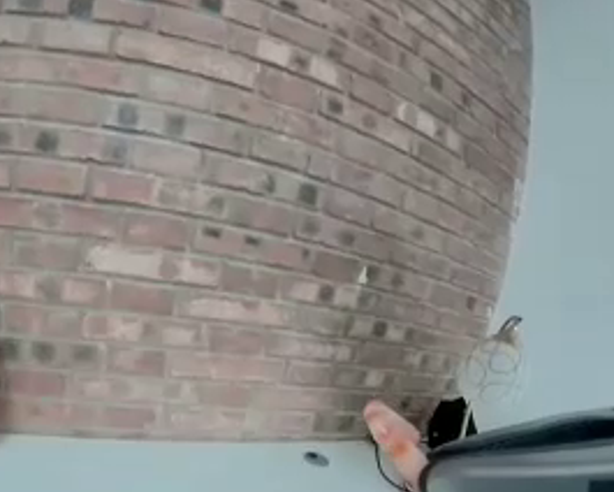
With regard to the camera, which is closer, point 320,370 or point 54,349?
point 54,349

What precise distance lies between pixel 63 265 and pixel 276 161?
0.400 m

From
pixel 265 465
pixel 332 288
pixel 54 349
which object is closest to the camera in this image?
pixel 54 349

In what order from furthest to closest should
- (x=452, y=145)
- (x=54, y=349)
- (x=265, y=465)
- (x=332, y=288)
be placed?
(x=452, y=145) > (x=332, y=288) > (x=265, y=465) > (x=54, y=349)

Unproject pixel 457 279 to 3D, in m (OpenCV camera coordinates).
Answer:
(0.386, 0.070, 0.931)

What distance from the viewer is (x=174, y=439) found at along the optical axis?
1.859ft

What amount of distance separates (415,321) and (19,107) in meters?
0.897

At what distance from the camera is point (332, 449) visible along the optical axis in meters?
0.734

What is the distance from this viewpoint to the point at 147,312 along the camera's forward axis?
53.3 cm

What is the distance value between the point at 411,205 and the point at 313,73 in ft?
1.099

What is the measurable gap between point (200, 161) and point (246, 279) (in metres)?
0.216

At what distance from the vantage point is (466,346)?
997mm

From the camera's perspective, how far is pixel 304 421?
723 millimetres

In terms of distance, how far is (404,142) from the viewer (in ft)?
2.610

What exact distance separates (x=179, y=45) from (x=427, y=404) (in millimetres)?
1008

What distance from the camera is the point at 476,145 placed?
3.029ft

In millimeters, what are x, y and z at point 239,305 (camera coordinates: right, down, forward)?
(-117, 103, 622)

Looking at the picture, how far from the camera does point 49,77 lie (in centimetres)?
44.4

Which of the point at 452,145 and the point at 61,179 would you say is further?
the point at 452,145

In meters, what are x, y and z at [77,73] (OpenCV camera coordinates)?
(-0.317, -0.289, 0.466)

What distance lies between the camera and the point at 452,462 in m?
0.113

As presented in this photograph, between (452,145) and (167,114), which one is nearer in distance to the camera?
(167,114)

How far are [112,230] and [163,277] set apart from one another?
0.113 metres
